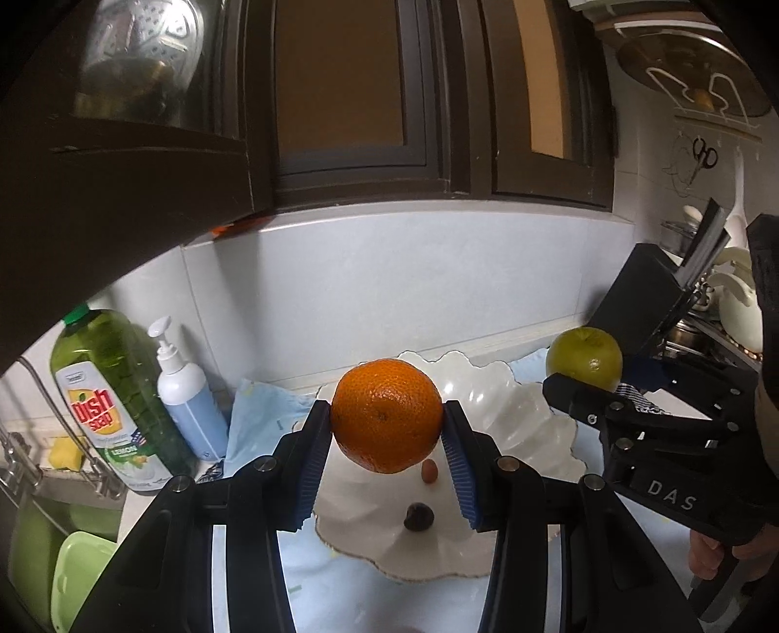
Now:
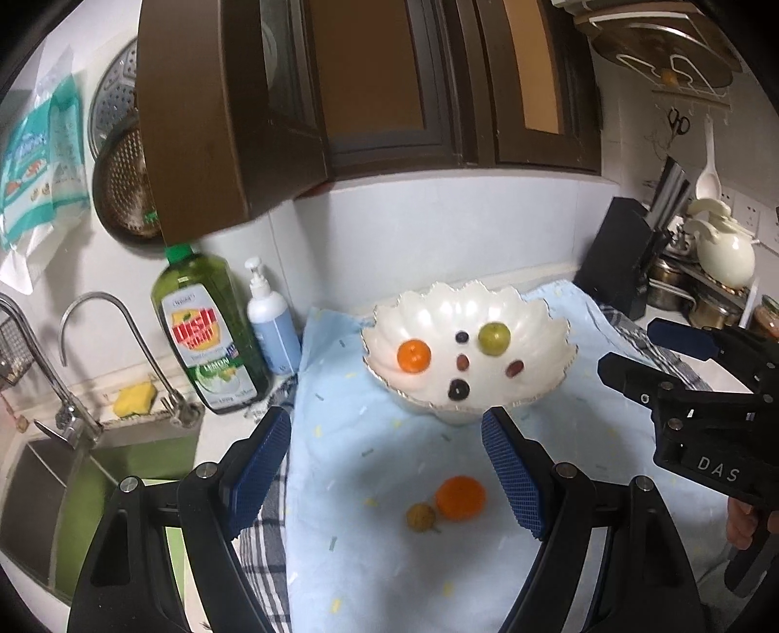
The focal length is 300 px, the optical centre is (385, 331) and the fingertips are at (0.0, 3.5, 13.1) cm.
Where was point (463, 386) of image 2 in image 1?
[425, 514]
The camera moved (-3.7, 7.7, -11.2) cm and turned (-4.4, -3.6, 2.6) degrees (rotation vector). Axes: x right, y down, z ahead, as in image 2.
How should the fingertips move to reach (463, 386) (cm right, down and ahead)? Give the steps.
Match in image 1: (425, 514)
Lens distortion: too large to triangulate
Depth ≈ 35.2 cm
Right of the camera ≈ 9.5 cm
Down from the camera ≈ 6.7 cm
From the fingertips = (right, down, depth) - fingertips = (9.5, 6.7, 35.2) - (0.0, 3.5, 13.1) = (9.5, 3.2, 22.1) cm
Is that point where the fingertips would close? no
